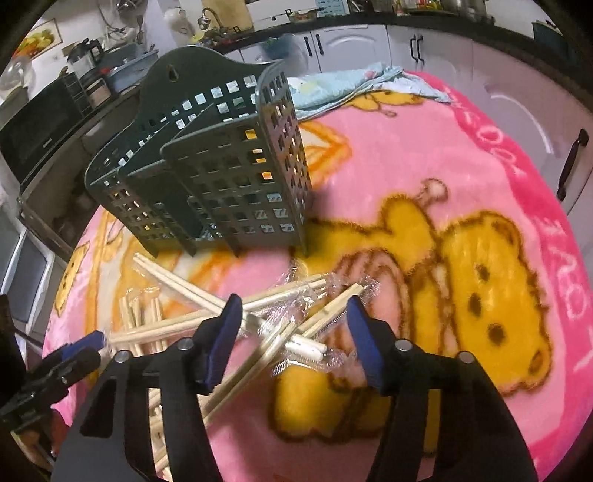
Q: In this picture, how far from the camera is point (121, 106)?
A: 37.8 inches.
Q: How much distance separates the camera from point (154, 383)?
A: 2.4 inches.
Q: Depth to point (415, 239), please.
A: 6.0 inches.
Q: What's the camera's distance to point (151, 343)?
A: 6.0 inches.
Q: What depth does the camera see point (252, 163) at?
A: 4.3 inches.
Q: How much is the distance from point (252, 163) to point (151, 343)?
A: 6.5 inches.
Q: depth of point (324, 434)
A: 3.7 inches.
Q: Find the distance between point (224, 403) and the camera.
A: 4.1 inches.
